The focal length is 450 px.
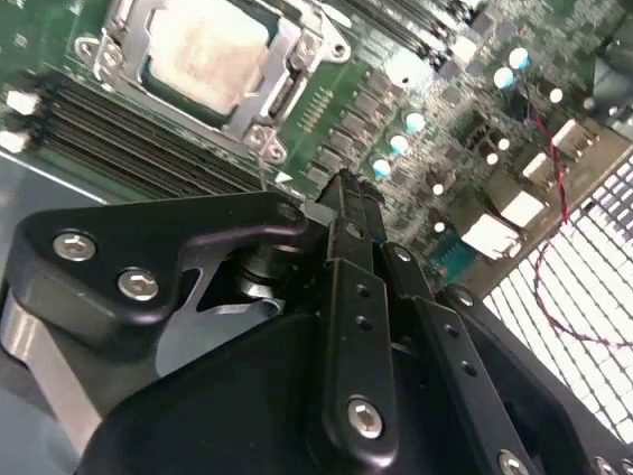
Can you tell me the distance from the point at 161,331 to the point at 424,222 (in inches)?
7.25

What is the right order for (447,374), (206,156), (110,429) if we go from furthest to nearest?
(206,156)
(447,374)
(110,429)

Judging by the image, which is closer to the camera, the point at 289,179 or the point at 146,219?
the point at 146,219

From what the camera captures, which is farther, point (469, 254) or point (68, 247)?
point (469, 254)

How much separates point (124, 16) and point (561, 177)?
201mm

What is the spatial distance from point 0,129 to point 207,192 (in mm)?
101

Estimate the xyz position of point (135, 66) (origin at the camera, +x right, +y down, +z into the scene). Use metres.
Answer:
(-0.077, -0.072, 0.185)

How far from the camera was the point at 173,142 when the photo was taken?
0.21 meters

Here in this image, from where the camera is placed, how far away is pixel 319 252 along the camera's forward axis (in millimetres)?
114

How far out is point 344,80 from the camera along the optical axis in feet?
0.64

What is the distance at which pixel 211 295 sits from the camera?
104 mm

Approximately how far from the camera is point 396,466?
0.07m

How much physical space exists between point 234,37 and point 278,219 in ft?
0.36

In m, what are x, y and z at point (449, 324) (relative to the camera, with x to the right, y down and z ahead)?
(0.028, 0.018, 0.095)

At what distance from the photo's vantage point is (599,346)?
152 mm

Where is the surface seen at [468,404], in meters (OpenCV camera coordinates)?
(0.025, 0.027, 0.073)

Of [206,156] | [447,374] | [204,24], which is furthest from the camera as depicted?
[206,156]

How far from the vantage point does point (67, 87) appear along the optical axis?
0.635 ft

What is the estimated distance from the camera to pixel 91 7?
0.589 ft

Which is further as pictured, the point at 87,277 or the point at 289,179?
the point at 289,179

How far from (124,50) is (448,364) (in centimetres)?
17.7

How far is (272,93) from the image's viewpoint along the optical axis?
0.631ft
